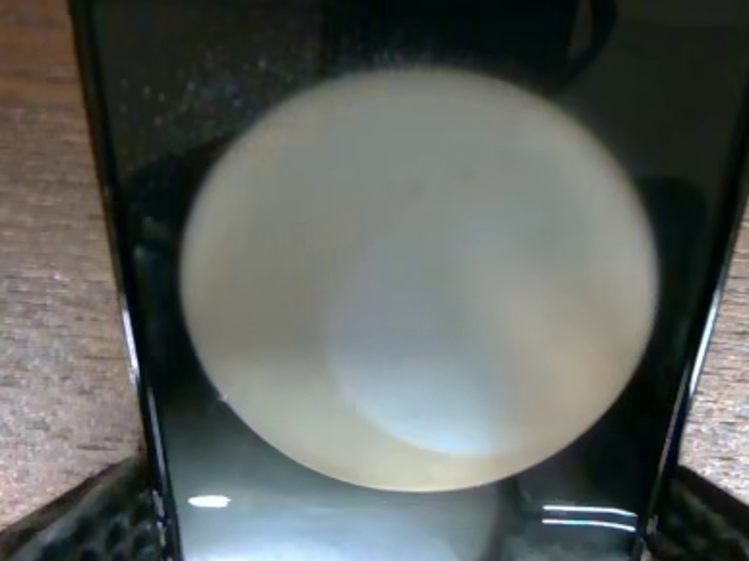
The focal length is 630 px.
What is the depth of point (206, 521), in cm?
9.2
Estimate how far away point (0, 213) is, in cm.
8.0
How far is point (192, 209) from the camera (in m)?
0.07
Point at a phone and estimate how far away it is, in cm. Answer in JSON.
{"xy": [631, 16], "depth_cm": 6.3}
